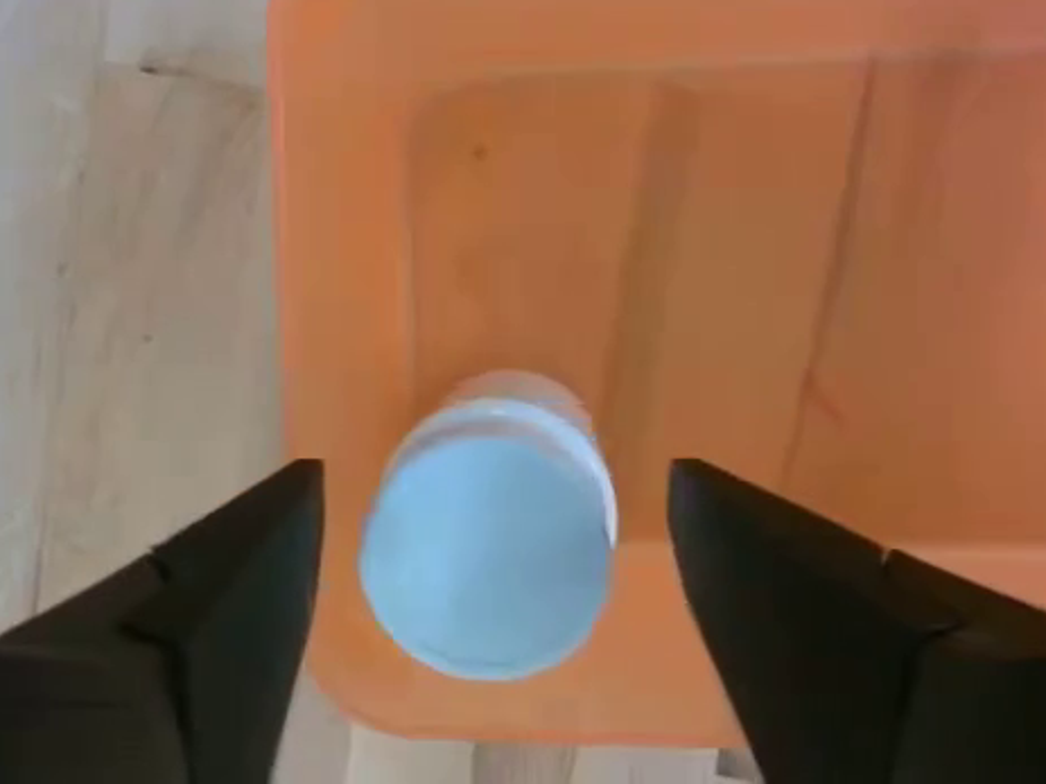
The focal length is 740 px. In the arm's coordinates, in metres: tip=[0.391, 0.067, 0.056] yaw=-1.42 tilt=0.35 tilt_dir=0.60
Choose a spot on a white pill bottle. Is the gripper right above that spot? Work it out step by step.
White pill bottle: at (482, 545)
Spot straight below the gripper: (516, 500)
Gap right in the picture ≈ -0.004 m
Gap up in the picture ≈ -0.004 m
Picture right, in the arm's axes = (cos(yaw), sin(yaw)) = (cos(-1.42), sin(-1.42)) = (0.150, -0.989)
Picture up, in the arm's axes = (-sin(yaw), cos(yaw)) = (0.989, 0.150)
Move = gap right · picture right + gap up · picture up = -0.004 · (0.150, -0.989) + (-0.004) · (0.989, 0.150) = (-0.005, 0.003) m
New position = tip + move = (0.391, 0.067) + (-0.005, 0.003) = (0.386, 0.070) m
Length of the move = √((-0.005)² + 0.003²) = 0.006 m
Lined up (within 0.02 m)? 0.006 < 0.02, so yes
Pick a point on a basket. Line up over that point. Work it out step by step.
Basket: at (855, 267)
Spot straight below the gripper: (516, 500)
Gap right in the picture ≈ 0.071 m
Gap up in the picture ≈ 0.040 m
Picture right, in the arm's axes = (cos(yaw), sin(yaw)) = (cos(-1.42), sin(-1.42)) = (0.150, -0.989)
Picture up, in the arm's axes = (-sin(yaw), cos(yaw)) = (0.989, 0.150)
Move = gap right · picture right + gap up · picture up = 0.071 · (0.150, -0.989) + 0.040 · (0.989, 0.150) = (0.050, -0.064) m
New position = tip + move = (0.391, 0.067) + (0.050, -0.064) = (0.441, 0.003) m
Length of the move = √(0.050² + (-0.064)²) = 0.081 m
Already lined up (within 0.02 m)? 0.081 ≥ 0.02, so no
